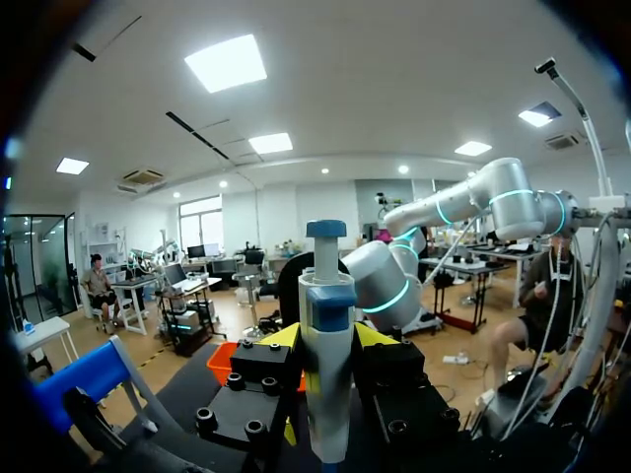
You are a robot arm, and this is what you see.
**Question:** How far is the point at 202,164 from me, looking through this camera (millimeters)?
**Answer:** about 3128 mm

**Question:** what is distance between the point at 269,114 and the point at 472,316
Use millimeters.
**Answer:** about 3601 mm

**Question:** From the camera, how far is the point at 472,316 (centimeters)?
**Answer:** about 212.3 cm

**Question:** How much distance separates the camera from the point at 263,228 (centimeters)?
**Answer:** about 514.6 cm

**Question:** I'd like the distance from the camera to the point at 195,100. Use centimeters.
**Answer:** about 140.6 cm

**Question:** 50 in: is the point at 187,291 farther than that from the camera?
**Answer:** yep

